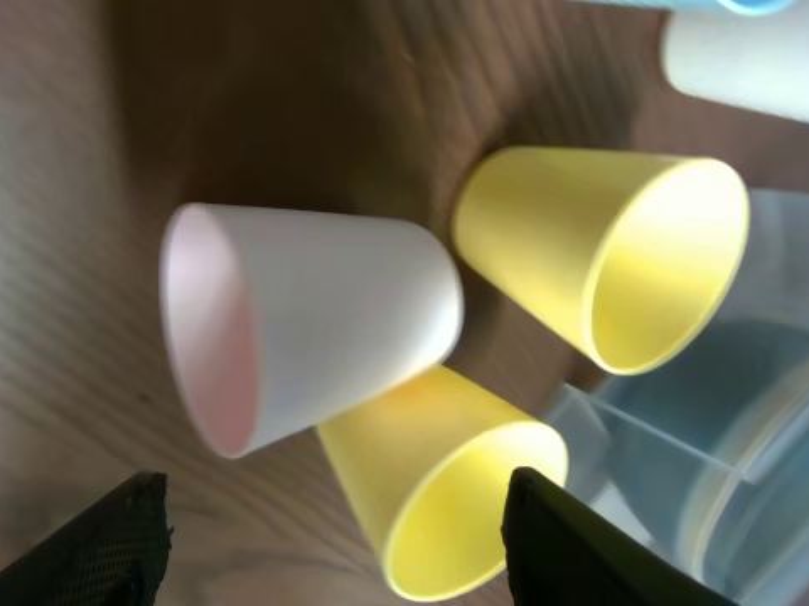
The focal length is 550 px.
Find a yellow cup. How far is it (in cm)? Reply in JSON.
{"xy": [602, 233], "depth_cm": 16.3}
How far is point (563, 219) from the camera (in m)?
0.18
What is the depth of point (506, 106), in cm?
22.9
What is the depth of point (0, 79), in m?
0.15
